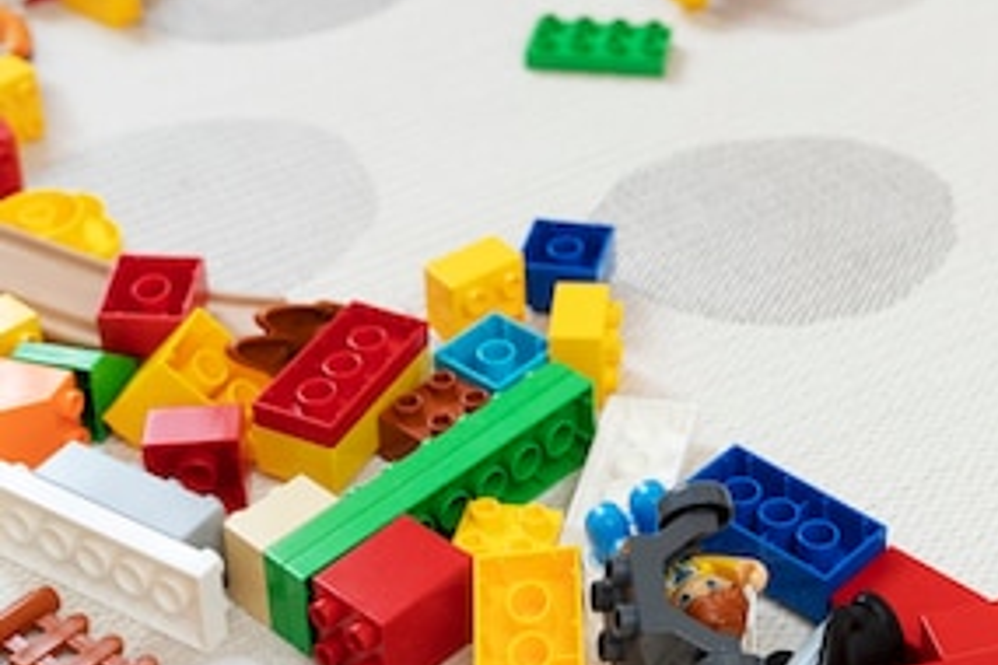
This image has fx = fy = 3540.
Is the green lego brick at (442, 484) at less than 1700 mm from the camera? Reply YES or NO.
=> YES
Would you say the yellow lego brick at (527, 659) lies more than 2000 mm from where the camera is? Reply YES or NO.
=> NO
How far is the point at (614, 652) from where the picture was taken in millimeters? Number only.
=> 970
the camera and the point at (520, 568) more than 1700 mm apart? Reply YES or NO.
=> NO
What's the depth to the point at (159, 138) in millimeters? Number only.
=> 1213
